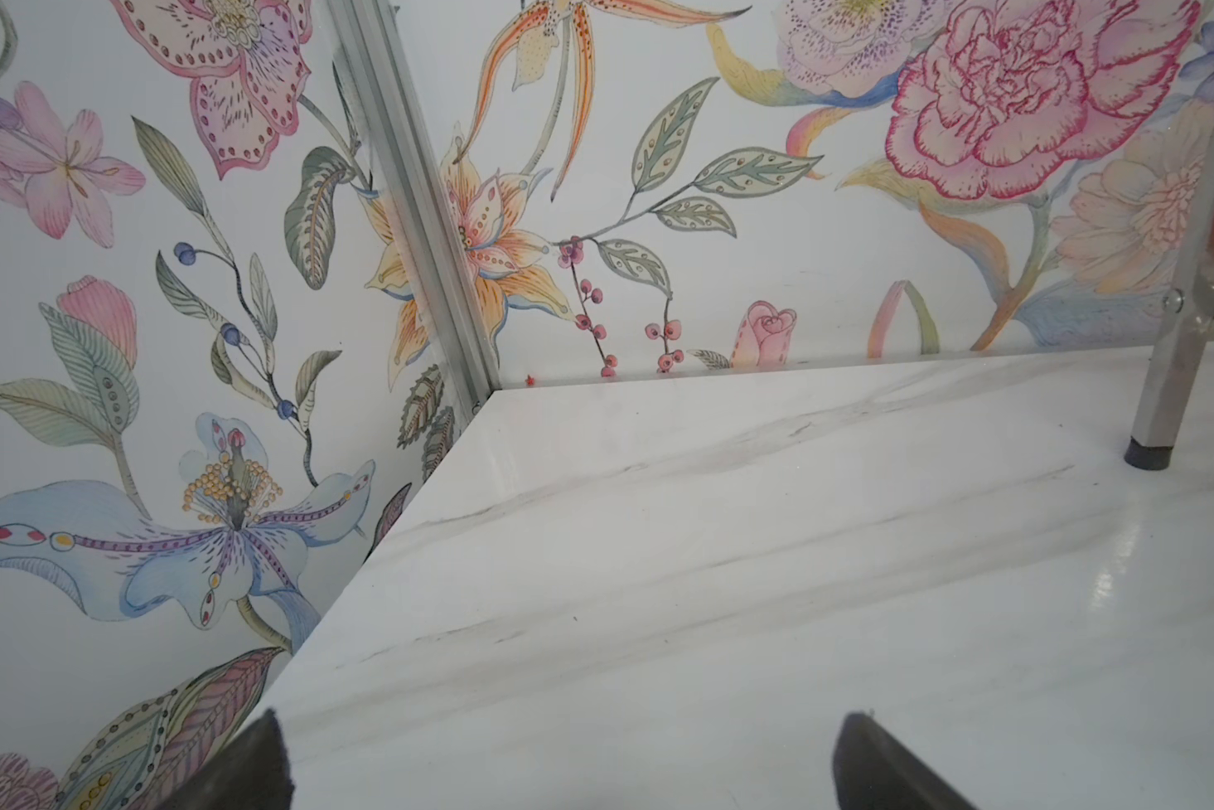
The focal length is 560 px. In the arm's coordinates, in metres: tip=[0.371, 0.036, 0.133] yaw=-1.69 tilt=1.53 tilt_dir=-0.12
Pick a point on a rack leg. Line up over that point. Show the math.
Rack leg: at (1169, 380)
Going straight down, the gripper lands: below the image
Offset right in the image ≈ 0.279 m
Offset up in the image ≈ 0.177 m
Image right, in the arm's axes = (cos(yaw), sin(yaw)) = (cos(-1.69), sin(-1.69)) = (-0.119, -0.993)
Image up, in the arm's axes = (-sin(yaw), cos(yaw)) = (0.993, -0.119)
Move = offset right * image right + offset up * image up = 0.279 * (-0.119, -0.993) + 0.177 * (0.993, -0.119) = (0.143, -0.298) m
Goal = tip + move = (0.371, 0.036) + (0.143, -0.298) = (0.514, -0.262) m
Distance to move = sqrt(0.143^2 + (-0.298)^2) = 0.331 m
Lined up before the move (within 0.02 m)? 0.331 >= 0.02, so no
